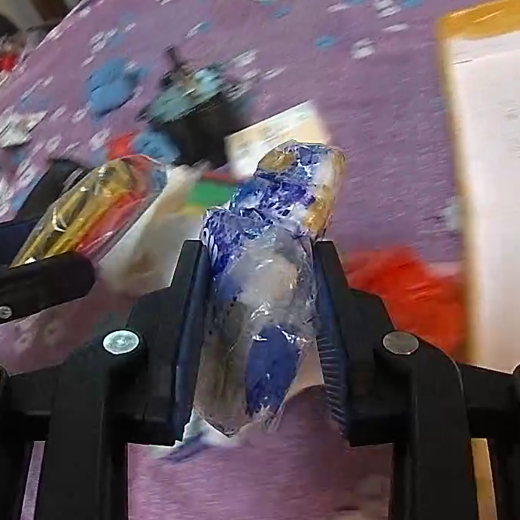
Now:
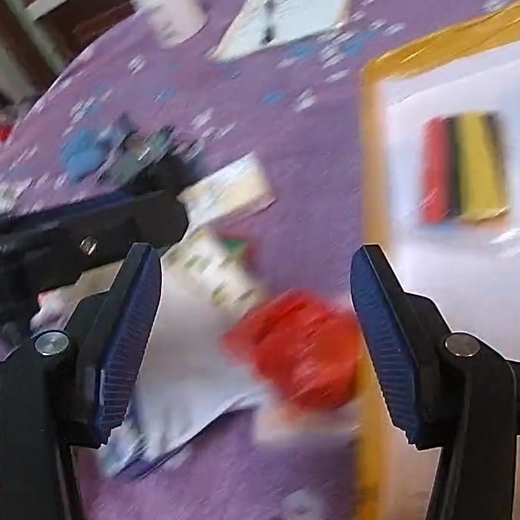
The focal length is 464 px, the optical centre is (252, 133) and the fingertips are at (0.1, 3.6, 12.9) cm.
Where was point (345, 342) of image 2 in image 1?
[453, 312]
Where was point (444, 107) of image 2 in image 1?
[514, 74]
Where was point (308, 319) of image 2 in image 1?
[414, 283]
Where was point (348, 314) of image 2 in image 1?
[454, 282]
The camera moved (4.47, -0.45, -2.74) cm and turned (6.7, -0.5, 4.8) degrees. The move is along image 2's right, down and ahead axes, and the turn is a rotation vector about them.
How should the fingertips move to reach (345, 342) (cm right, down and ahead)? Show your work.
Same point in image 1: (453, 312)
Lens distortion: too large to triangulate
Depth by eye ≈ 17.1 cm
Right of the camera ≈ 3.8 cm
Down from the camera ≈ 8.4 cm
Offset = (right, down, depth) − fingertips = (3.8, 8.4, 17.1) − (0.1, 3.6, 12.9) = (3.7, 4.8, 4.2) cm
Would the fingertips close on that exact spot? no
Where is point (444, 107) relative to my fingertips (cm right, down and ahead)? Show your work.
Same point in image 1: (514, 74)
Lens distortion: too large to triangulate
Depth by eye ≈ 31.7 cm
Right of the camera ≈ 14.0 cm
Down from the camera ≈ -1.8 cm
Offset = (right, down, depth) − fingertips = (14.0, -1.8, 31.7) − (0.1, 3.6, 12.9) = (13.9, -5.4, 18.8) cm
Would the fingertips close on that exact spot? no
